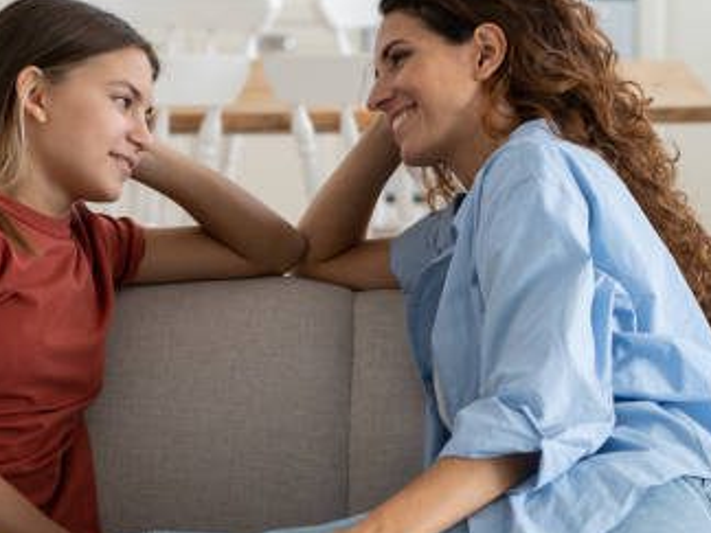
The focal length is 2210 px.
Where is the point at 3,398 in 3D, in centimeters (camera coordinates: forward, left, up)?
(226, 36, -14)

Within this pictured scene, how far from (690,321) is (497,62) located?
1.06ft

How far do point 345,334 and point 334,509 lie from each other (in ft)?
0.64

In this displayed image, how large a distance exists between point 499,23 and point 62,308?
0.54 m

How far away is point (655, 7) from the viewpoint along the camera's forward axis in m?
4.98

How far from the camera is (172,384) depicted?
2426mm

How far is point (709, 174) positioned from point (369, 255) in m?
2.77

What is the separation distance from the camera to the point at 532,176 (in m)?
2.04

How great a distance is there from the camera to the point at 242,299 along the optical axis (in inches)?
97.0

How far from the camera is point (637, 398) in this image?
6.78 ft

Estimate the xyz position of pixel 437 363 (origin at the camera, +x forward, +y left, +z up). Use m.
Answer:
(2.15, -0.08, -0.09)

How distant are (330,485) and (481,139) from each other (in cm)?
43

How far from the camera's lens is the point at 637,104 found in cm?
227

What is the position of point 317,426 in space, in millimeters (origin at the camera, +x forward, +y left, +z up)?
(2407, 42, -174)

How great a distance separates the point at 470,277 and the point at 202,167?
0.51 m

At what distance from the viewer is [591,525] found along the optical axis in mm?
1945

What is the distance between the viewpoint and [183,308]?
8.06 ft

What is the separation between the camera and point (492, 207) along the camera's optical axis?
2.06 metres
